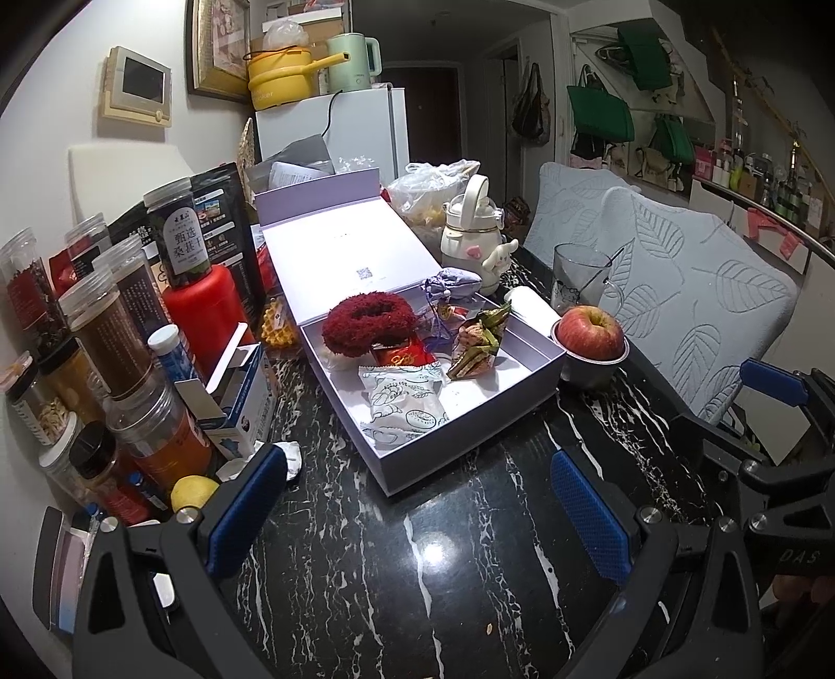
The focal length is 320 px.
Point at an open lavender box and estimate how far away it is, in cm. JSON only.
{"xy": [469, 428], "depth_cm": 27.1}
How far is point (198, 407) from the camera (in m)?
0.229
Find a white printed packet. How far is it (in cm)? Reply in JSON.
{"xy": [405, 402], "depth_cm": 29.2}
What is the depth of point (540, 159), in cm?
185.8
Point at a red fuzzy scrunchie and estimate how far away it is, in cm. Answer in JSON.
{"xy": [366, 324], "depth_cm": 32.9}
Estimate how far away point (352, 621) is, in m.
0.170
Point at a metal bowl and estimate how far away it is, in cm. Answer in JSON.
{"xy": [588, 372], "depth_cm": 31.0}
